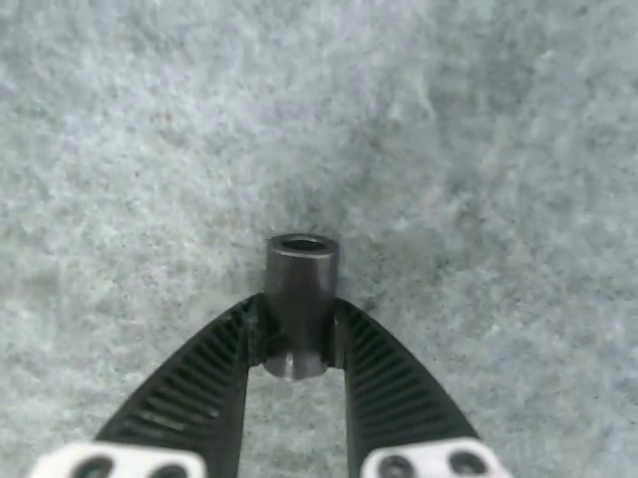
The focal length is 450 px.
**Question:** What is the distance between the camera and the sleeve at (302, 289)?
A: 4 inches B: 6 inches
**Answer:** A

**Question:** please estimate depth for point (335, 396)
A: 4 inches B: 2 inches C: 3 inches D: 5 inches
**Answer:** D

**Question:** How far from the camera would you say point (358, 99) is?
A: 8 inches B: 5 inches C: 15 inches D: 27 inches
**Answer:** B

**Question:** Depth of point (619, 107) from the viewer?
A: 3 inches B: 5 inches
**Answer:** B

**Question:** How far off is point (597, 212) from whoever took this picture?
A: 3 inches B: 2 inches C: 5 inches D: 1 inch
**Answer:** C

**Question:** Where along the depth axis is point (121, 387), counting from the camera?
A: 8 inches B: 5 inches
**Answer:** B

**Question:** Guess how far point (147, 324) is from the lens.
A: 5 inches B: 4 inches C: 2 inches D: 3 inches
**Answer:** A

**Question:** What distance is point (508, 317) from the camera at?
A: 11 inches B: 5 inches
**Answer:** B

